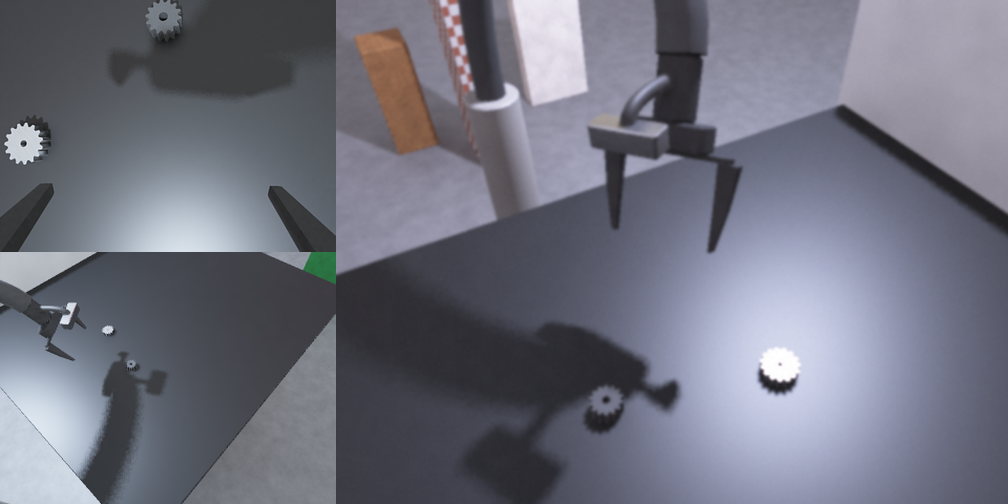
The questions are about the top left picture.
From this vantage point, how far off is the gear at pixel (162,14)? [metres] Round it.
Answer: about 0.22 metres
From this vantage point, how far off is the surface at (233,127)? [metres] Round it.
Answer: about 0.22 metres
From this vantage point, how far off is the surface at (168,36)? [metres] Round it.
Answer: about 0.23 metres
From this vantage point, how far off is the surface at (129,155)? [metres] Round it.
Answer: about 0.23 metres
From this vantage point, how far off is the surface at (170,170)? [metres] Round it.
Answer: about 0.22 metres
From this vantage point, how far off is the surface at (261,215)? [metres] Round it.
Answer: about 0.21 metres
